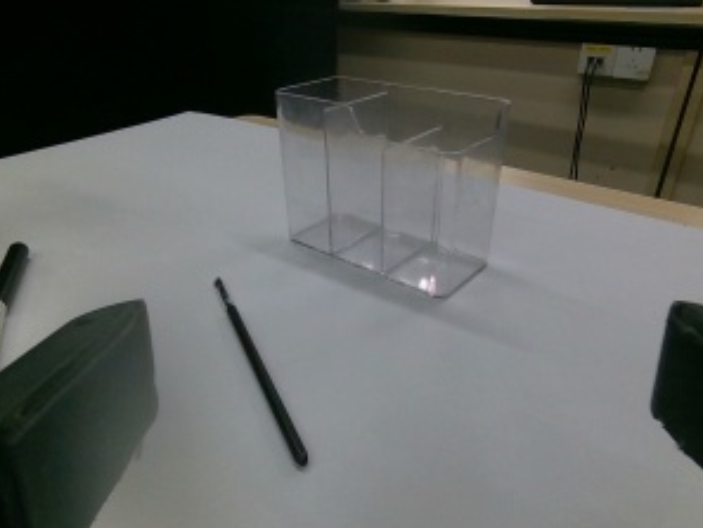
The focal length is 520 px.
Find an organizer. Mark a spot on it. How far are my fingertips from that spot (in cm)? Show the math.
Where the fingertips would meet: pixel (397, 313), depth ≈ 11.2 cm
Organizer: pixel (394, 178), depth ≈ 27.4 cm
Ahead = object depth − fingertip depth = 27.4 − 11.2 = 16.2 cm
Right of the fingertips ≈ 1.1 cm
Down from the fingertips ≈ -6.2 cm
Straight-line distance = √(ahead² + right² + down²) = √(16.2² + 1.1² + (-6.2)²) = 17.4 cm
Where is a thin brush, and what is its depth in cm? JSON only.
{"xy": [261, 370], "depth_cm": 23.8}
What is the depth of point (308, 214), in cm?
33.3
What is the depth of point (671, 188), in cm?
135.2
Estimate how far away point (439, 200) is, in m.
0.263
